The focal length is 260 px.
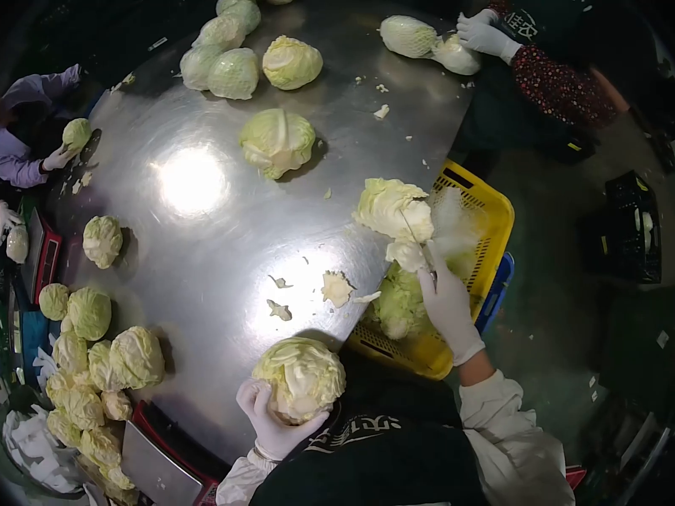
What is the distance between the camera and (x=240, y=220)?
1.557 feet

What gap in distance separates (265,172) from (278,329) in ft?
0.937

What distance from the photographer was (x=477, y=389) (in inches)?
11.32

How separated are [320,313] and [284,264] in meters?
0.109

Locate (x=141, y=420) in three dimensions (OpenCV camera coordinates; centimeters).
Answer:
(-49.6, 41.8, 40.6)

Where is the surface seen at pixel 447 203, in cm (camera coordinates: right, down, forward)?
(37.0, -16.7, 80.8)

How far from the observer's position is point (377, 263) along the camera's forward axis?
45.0 centimetres

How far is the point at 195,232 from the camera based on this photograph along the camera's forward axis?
1.583 feet

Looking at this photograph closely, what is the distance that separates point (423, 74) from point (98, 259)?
3.108ft

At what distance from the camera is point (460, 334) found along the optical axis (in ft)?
1.016

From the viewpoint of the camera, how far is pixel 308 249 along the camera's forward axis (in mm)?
461

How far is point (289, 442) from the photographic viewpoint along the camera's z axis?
297 millimetres

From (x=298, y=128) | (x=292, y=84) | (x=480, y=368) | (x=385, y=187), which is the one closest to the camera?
(x=480, y=368)

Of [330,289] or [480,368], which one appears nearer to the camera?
[480,368]

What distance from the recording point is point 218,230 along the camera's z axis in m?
0.478

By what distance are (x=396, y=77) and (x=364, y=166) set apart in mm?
285

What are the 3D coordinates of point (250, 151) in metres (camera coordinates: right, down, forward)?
(-0.150, -0.175, 0.406)

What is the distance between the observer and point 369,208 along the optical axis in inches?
17.41

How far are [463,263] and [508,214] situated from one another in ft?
0.751

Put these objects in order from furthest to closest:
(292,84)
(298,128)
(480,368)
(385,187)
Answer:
(292,84) > (385,187) > (298,128) > (480,368)

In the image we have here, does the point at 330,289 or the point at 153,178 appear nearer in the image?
the point at 330,289

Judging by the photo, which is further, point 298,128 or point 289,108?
point 289,108

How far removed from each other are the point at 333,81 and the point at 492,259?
2.212 ft
